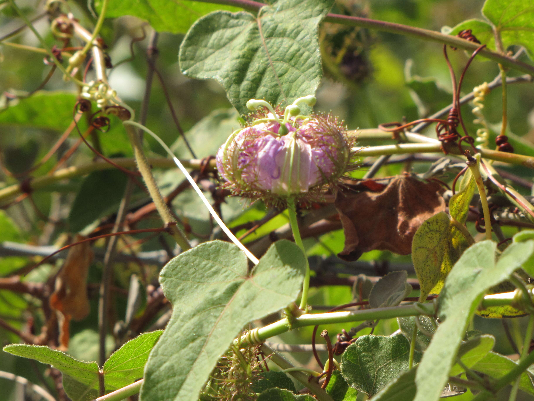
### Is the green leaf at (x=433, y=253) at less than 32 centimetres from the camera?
Yes

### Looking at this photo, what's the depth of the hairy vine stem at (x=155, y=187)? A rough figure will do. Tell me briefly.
About 24 centimetres from the camera.

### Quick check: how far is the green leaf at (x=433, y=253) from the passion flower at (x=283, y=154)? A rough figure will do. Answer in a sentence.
I'd say 5 centimetres.

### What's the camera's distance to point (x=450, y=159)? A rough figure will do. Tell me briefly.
25 centimetres.

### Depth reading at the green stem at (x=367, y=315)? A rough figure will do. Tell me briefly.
Around 19 centimetres.

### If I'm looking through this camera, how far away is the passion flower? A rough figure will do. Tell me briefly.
20 centimetres from the camera.

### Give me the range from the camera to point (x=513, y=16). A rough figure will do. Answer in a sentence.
Its depth is about 26 centimetres.

